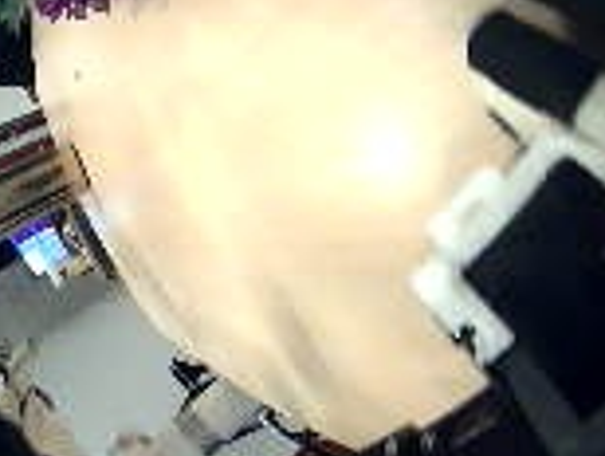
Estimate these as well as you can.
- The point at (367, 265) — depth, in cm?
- Depth: 12.1 centimeters.
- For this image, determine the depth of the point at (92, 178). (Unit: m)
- Estimated at 0.443 meters.
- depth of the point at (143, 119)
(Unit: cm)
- Depth: 19.2 centimeters.
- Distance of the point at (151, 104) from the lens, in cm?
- Somewhere near 17.1 centimeters.
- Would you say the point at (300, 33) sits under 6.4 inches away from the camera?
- Yes
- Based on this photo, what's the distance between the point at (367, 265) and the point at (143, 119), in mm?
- Close to 181 millimeters.
